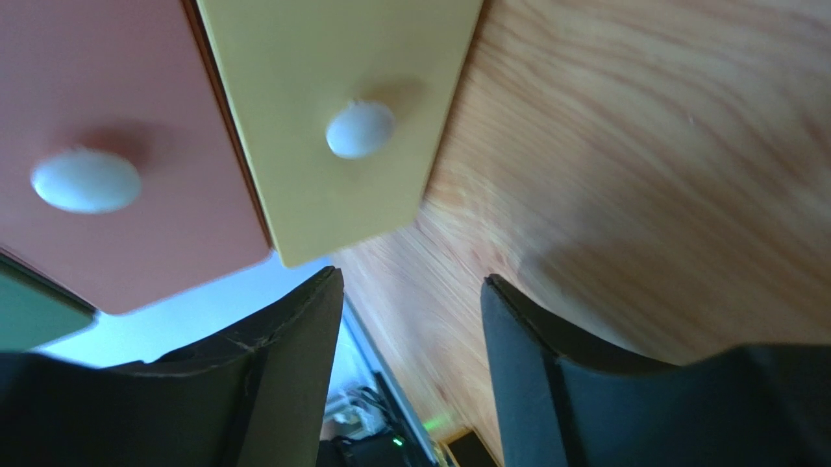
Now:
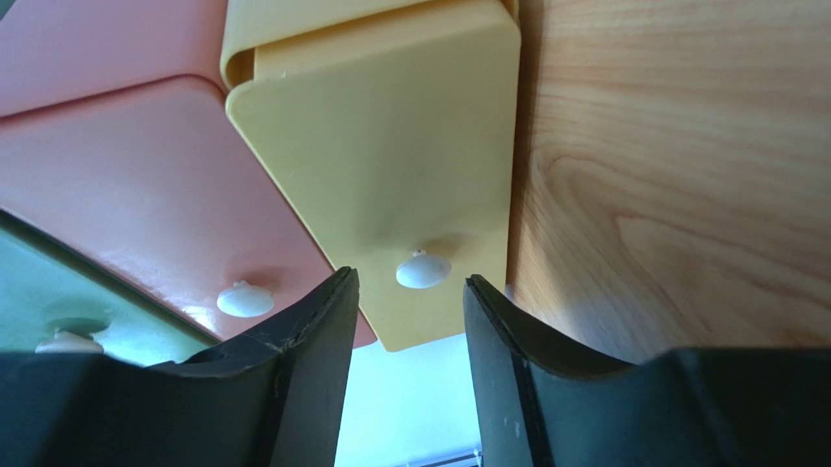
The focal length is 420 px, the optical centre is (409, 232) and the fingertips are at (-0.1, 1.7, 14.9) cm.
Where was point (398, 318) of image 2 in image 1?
[311, 213]
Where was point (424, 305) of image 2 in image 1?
[353, 190]
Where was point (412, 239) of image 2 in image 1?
[349, 81]
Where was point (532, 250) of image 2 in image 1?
[481, 103]
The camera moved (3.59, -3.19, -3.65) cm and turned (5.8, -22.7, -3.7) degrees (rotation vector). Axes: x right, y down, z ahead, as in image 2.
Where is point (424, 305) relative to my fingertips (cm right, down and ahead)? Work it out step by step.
Match in image 1: (353, 190)
Lens distortion: small
With the camera's turn undone = (353, 190) rotated by (-5.8, 22.7, 3.7) degrees = (524, 235)
Shift in x = 524 - 424 = 100 px
Pixels from centre = 524 - 409 = 115 px
Depth = (focal length × move right - pixels from centre × move ahead) / shift = (420 × 3.59 - 115 × (-3.65)) / 100 = (1507.8 - (-419.75)) / 100 = 1927.55 / 100 = 19.3 cm
Right of the camera = (x - centre x) × depth / focal length = (424 - 409) × 19.3 / 420 = 0.7 cm
Down from the camera = (y - centre y) × depth / focal length = (305 - 232) × 19.3 / 420 = 3.4 cm
Offset = (right, down, depth) - fingertips = (0.7, 3.4, 19.3) - (-0.1, 1.7, 14.9) = (0.8, 1.7, 4.4) cm
Between the fingers? no
